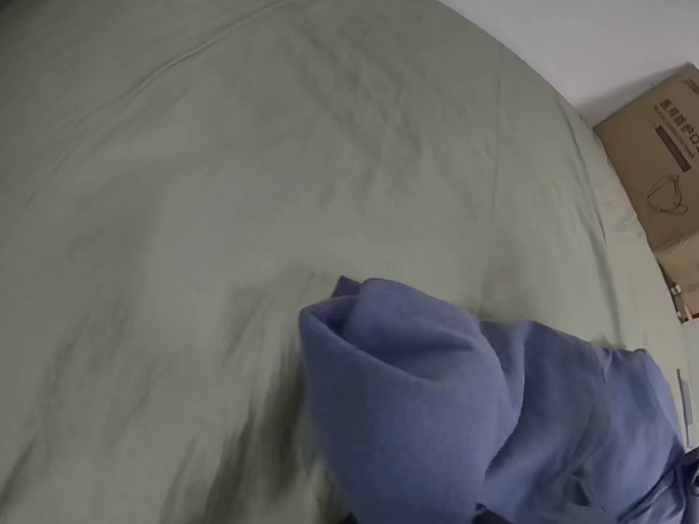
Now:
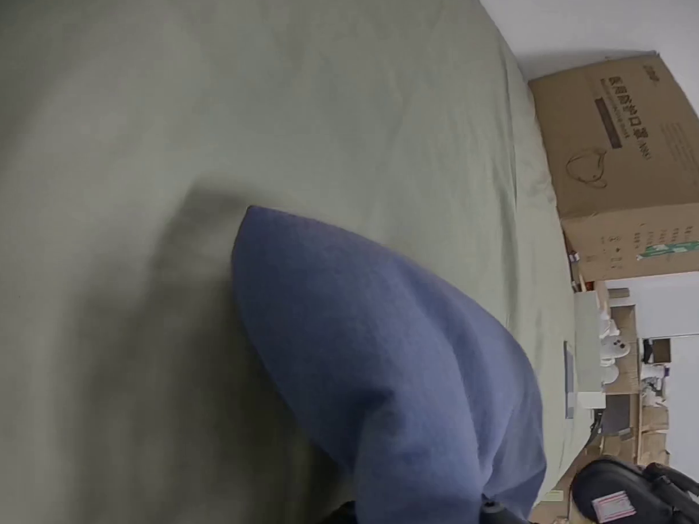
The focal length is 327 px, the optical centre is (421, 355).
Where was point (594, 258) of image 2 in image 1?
[695, 287]
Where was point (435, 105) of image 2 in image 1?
[518, 166]
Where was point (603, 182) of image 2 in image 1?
[684, 208]
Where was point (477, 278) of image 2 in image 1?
[580, 300]
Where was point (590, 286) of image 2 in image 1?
[697, 315]
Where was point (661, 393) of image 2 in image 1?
out of view
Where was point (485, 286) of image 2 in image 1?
[589, 307]
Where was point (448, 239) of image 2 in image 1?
[551, 269]
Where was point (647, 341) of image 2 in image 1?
out of view
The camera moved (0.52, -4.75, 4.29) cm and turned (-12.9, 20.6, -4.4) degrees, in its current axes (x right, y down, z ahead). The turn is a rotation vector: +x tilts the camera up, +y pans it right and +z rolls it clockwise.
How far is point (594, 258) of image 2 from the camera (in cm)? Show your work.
Same point in image 1: (695, 287)
Lens distortion: too large to triangulate
Depth by eye ≈ 94.7 cm
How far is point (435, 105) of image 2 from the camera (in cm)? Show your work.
Same point in image 1: (518, 166)
Lens distortion: too large to triangulate
Depth by eye ≈ 22.1 cm
